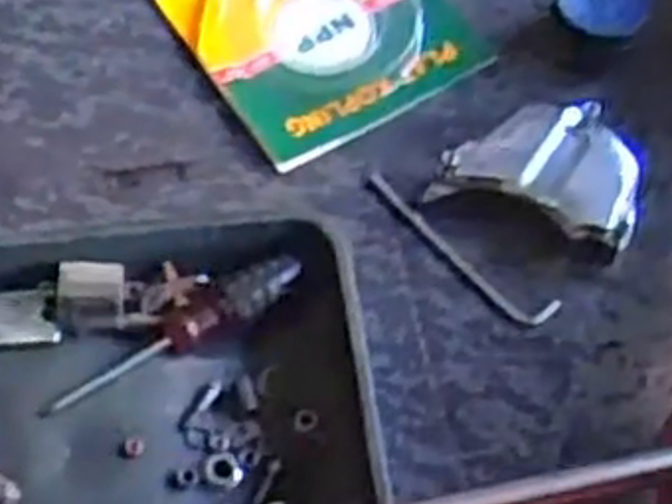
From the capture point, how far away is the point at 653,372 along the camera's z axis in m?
0.80

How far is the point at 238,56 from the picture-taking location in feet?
2.89

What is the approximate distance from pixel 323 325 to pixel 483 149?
0.16 metres

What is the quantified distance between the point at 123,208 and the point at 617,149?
0.32 meters

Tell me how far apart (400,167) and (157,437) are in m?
0.24

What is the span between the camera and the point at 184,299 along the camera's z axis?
2.573 feet

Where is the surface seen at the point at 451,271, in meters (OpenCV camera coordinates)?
(0.072, 0.013, 0.822)

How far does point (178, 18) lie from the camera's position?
898 millimetres

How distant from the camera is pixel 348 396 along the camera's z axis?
0.78 meters

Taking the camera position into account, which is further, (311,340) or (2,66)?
(2,66)

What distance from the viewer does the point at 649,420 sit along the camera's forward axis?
79.5 cm

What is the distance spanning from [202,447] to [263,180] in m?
0.19

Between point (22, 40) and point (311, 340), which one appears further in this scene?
point (22, 40)

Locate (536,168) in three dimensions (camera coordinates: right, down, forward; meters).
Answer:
(0.126, -0.053, 0.834)

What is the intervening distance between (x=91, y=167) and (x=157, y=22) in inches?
4.87

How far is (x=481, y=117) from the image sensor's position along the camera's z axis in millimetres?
880

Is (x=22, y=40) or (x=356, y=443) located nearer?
(x=356, y=443)

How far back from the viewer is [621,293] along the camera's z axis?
82.6 centimetres

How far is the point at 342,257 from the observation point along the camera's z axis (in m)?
0.80

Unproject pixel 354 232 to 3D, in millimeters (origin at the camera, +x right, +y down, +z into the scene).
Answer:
(11, -13, 831)

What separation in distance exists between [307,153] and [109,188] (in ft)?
0.45
